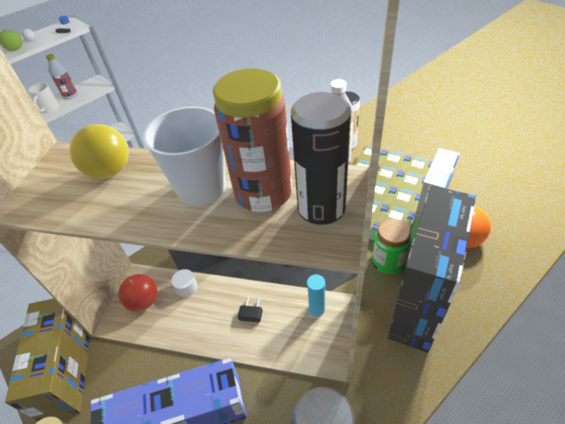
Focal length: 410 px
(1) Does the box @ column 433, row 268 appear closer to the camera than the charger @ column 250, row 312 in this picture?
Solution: yes
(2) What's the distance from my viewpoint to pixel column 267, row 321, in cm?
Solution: 69.9
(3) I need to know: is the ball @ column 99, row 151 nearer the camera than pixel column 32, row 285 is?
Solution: yes
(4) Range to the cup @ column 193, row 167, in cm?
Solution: 41.9
